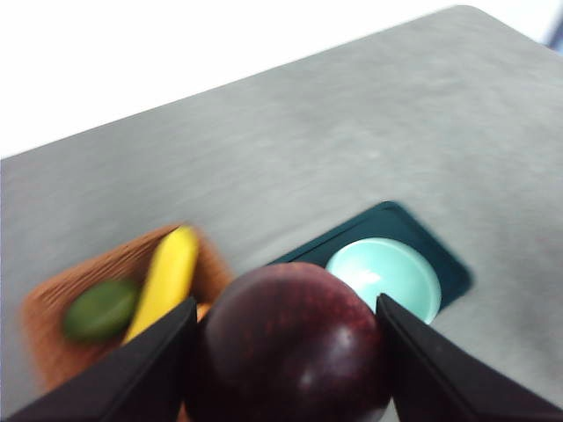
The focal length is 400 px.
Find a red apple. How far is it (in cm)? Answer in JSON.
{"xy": [288, 351], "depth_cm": 8.4}
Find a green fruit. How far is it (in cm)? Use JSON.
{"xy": [102, 311], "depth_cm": 40.0}
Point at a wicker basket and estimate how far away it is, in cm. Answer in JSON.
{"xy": [62, 360], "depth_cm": 38.8}
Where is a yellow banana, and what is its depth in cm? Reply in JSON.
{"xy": [172, 263], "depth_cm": 41.8}
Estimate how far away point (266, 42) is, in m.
0.710
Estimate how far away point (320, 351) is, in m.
0.085
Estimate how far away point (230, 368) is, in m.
0.086
